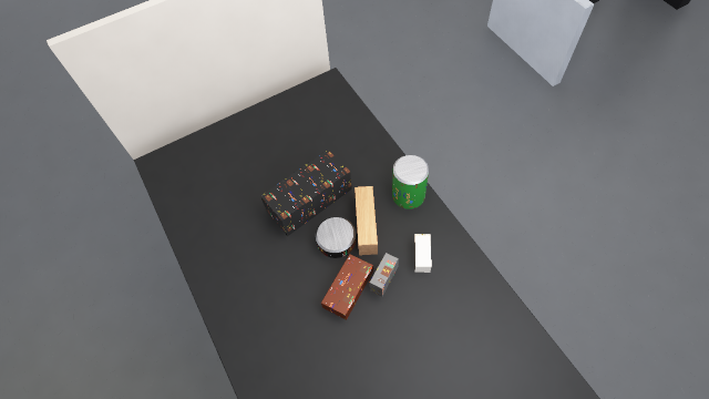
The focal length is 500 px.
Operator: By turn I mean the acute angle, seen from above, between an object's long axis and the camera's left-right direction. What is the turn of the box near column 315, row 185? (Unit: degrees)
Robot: 40 degrees.
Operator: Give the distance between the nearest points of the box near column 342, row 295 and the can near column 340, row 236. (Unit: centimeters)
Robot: 1.2 cm.
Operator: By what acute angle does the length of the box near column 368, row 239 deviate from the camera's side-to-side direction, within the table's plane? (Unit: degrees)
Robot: 87 degrees.
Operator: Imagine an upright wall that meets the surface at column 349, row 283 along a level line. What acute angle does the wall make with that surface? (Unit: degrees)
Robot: 90 degrees.
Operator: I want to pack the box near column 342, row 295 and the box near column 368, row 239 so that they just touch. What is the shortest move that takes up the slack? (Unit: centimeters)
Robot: 1.7 cm.
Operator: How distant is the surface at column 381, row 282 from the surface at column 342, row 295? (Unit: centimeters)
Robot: 8.1 cm.
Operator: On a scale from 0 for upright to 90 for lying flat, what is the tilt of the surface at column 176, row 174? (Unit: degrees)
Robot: 90 degrees.
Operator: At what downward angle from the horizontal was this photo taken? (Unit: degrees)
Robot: 60 degrees.
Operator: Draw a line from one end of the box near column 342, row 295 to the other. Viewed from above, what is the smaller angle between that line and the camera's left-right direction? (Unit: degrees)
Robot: 62 degrees.
